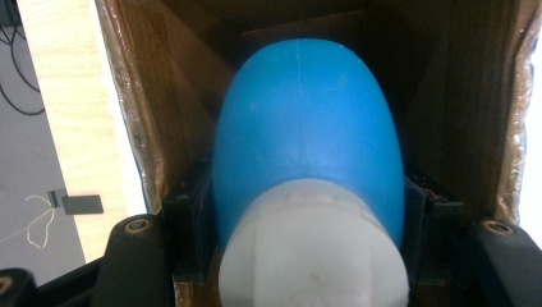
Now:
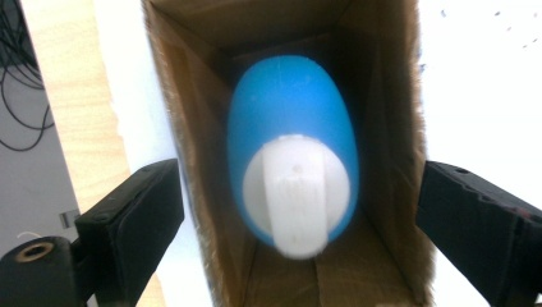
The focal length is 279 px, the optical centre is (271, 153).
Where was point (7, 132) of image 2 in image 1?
[16, 95]
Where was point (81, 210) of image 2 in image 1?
[68, 190]
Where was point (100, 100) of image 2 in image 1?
[90, 72]
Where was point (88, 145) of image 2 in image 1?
[77, 121]
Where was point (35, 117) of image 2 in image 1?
hidden
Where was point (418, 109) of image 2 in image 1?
[518, 139]
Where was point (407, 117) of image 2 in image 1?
[490, 147]
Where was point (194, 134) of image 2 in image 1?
[167, 141]
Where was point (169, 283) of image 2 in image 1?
hidden
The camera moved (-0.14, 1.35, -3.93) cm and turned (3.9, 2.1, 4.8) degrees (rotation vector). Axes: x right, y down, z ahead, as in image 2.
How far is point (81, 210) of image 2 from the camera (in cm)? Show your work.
Match in image 1: (68, 190)
Lens distortion: small
Corrected for the turn = (68, 190) rotated by (-3.9, -2.1, -4.8) degrees = (54, 229)
Parallax in x = 54 - 81 = -27 px
Pixels from centre = 54 - 271 = -217 px
Depth = (focal length · move right - pixels from centre · move ahead) / parallax = (279 · (-0.14) - (-217) · (-3.93)) / (-27) = (-39.06 - 852.81) / (-27) = -891.87 / (-27) = 33.0 cm
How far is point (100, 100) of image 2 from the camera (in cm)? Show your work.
Match in image 1: (90, 72)
Lens distortion: small
Corrected for the turn = (90, 72) rotated by (-3.9, -2.1, -4.8) degrees = (73, 106)
Parallax in x = 73 - 100 = -27 px
Pixels from centre = 73 - 271 = -198 px
Depth = (focal length · move right - pixels from centre · move ahead) / parallax = (279 · (-0.14) - (-198) · (-3.93)) / (-27) = (-39.06 - 778.14) / (-27) = -817.2 / (-27) = 30.3 cm
